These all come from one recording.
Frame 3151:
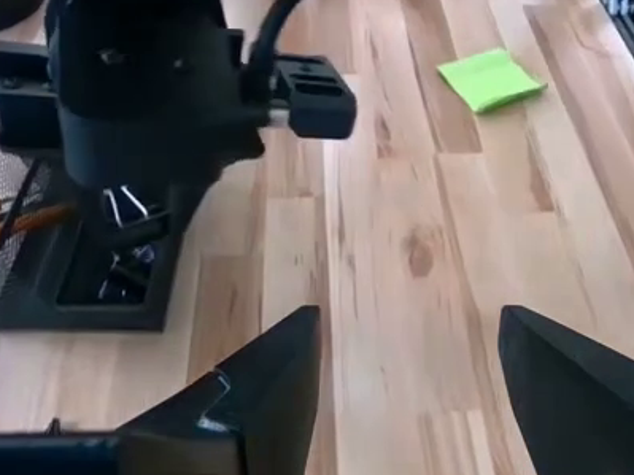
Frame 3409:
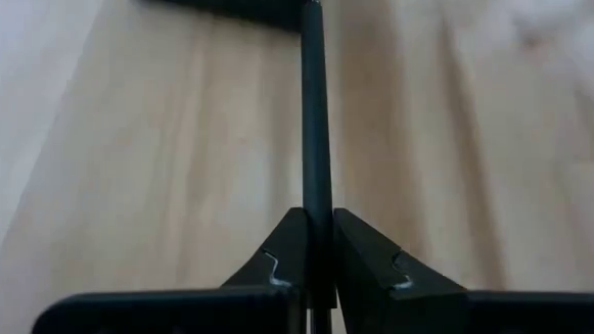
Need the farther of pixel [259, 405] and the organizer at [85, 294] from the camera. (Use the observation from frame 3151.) The organizer at [85, 294]
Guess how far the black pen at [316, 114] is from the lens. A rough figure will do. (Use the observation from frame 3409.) Approx. 4 in
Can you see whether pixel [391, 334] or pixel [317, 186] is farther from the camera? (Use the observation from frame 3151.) Pixel [317, 186]
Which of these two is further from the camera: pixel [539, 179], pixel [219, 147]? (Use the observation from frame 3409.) Pixel [539, 179]
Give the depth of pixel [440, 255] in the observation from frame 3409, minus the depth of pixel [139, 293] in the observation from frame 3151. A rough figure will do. -7 in
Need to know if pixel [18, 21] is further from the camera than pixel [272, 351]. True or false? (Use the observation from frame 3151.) True
